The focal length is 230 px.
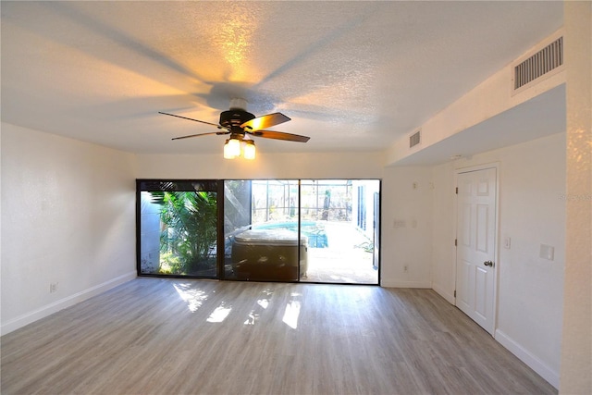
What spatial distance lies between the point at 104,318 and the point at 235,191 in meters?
2.62

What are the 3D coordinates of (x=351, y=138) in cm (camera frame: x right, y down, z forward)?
(73, -79, 311)

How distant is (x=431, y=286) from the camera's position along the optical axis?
13.2 ft

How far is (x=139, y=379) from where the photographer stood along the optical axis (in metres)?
2.00

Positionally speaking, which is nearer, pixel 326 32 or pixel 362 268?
pixel 326 32

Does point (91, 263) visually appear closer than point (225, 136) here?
No

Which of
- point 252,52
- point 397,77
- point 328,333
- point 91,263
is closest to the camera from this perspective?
point 252,52

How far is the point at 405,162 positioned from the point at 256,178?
99.8 inches

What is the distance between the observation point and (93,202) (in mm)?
3684

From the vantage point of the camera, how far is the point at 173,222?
4.63m

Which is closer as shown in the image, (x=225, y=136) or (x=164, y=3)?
(x=164, y=3)

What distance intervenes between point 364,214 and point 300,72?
442 cm

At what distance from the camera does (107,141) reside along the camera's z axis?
11.2 ft

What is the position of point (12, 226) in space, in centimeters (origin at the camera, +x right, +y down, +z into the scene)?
(-322, 33, 266)

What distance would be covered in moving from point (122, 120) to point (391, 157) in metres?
3.54

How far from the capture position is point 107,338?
2566 mm

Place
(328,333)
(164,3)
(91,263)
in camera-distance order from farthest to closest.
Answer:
(91,263)
(328,333)
(164,3)

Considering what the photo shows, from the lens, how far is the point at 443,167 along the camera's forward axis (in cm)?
376

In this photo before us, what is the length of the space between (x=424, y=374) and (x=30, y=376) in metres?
3.42

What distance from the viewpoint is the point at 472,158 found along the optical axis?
10.1ft

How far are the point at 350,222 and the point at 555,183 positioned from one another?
12.6 ft

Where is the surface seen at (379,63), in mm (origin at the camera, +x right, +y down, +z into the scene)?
(495, -792, 1384)

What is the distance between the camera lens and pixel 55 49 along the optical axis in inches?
51.0
